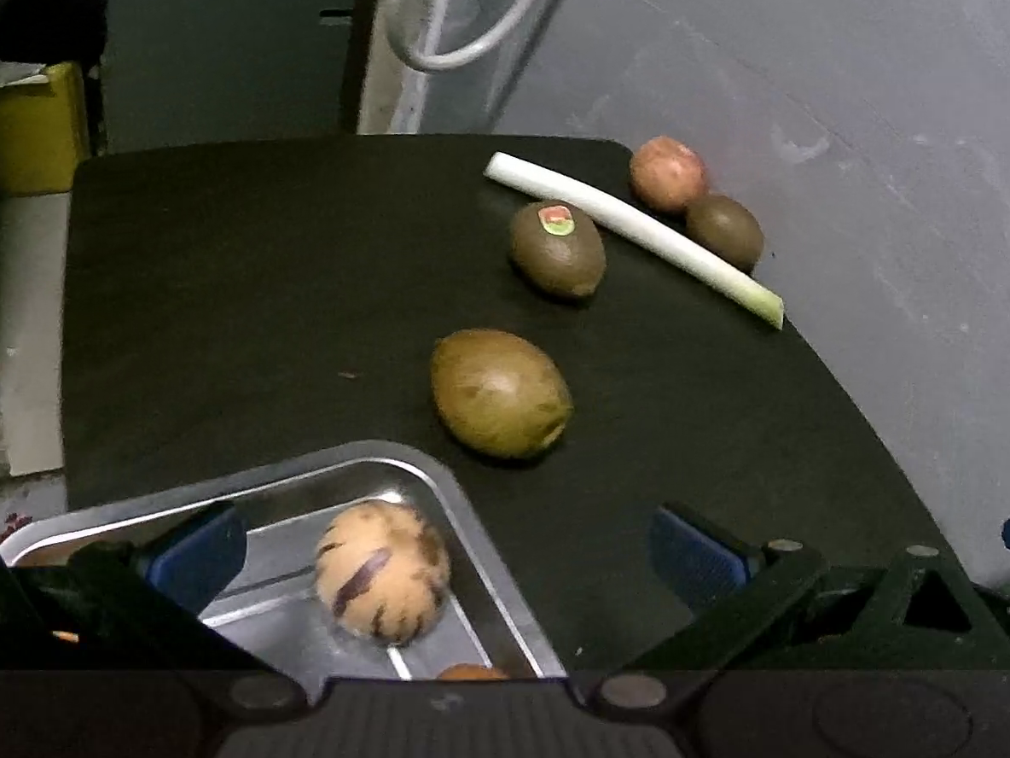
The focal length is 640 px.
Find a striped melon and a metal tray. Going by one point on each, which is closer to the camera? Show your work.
Striped melon: pixel (382, 568), depth: about 20.4 cm
Metal tray: pixel (273, 615), depth: about 22.7 cm
Compare the depths: 20.4 < 22.7
Answer: striped melon
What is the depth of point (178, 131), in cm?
103.3
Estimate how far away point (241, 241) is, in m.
0.36
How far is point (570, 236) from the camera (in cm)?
36.7
